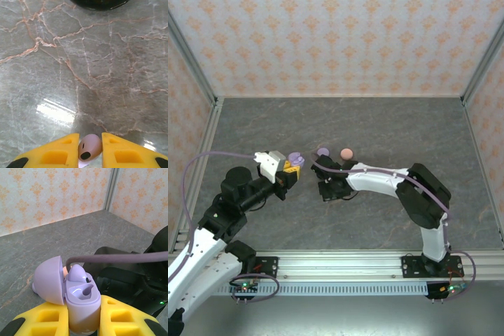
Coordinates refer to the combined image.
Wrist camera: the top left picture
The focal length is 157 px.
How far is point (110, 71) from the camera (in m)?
0.094
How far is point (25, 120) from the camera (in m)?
0.113
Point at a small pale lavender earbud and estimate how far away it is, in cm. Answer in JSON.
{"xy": [90, 147], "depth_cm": 8.5}
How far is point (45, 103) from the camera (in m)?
0.107
